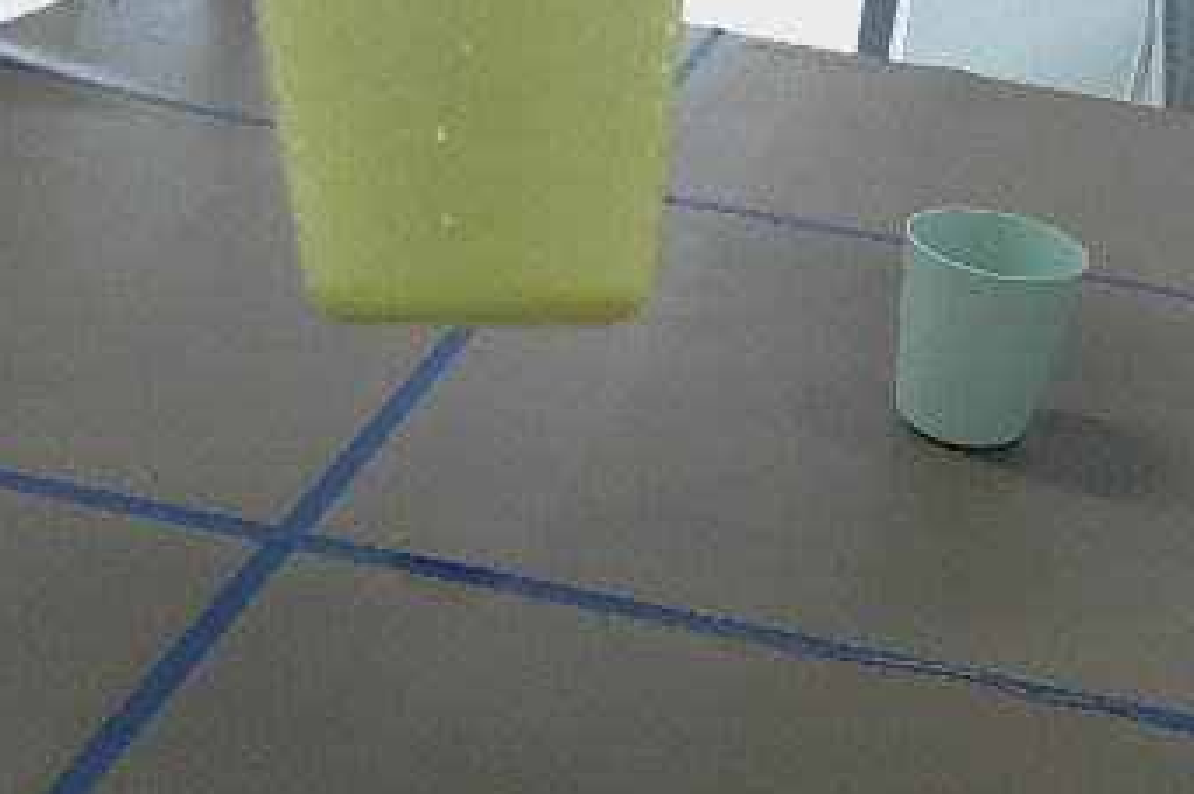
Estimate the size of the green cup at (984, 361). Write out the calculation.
Actual size ≈ 10.1 cm
Edge pixels: (975, 444), (1001, 215)
Apparent size = √((1001 - 975)² + (444 - 215)²) = 230 px
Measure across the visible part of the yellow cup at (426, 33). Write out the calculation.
Actual size ≈ 7.1 cm
Edge pixels: (260, 33), (677, 33)
Apparent size = 677 - 260 = 417 px
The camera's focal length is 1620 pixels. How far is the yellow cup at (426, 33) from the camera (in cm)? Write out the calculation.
Depth = focal length × actual size / apparent size = 1620 × 7.1 / 417 = 27.6 cm
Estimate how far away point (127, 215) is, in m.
0.768
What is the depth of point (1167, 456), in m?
0.706
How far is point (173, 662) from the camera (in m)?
0.484
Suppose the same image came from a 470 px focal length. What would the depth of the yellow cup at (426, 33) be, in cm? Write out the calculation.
Depth = focal length × actual size / apparent size = 470 × 7.1 / 417 = 8.0 cm
